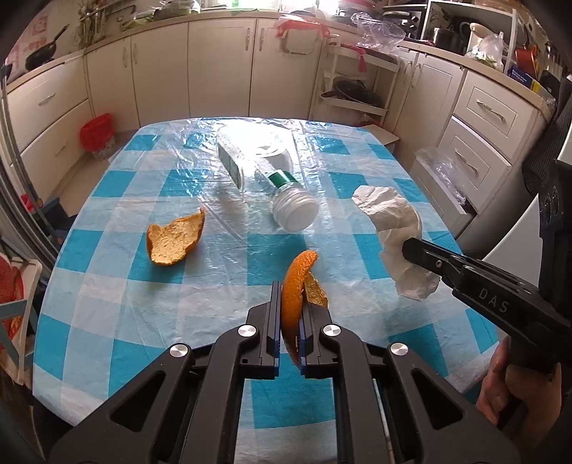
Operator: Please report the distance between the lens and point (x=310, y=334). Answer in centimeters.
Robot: 7.6 centimeters
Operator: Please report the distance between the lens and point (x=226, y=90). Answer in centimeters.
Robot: 103.6 centimeters
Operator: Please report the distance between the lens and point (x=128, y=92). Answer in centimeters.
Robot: 87.8 centimeters
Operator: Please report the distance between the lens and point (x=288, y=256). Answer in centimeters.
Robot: 19.6 centimeters
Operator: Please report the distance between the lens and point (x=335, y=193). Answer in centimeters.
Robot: 26.5 centimeters
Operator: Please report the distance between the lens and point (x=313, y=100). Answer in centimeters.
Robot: 112.4 centimeters
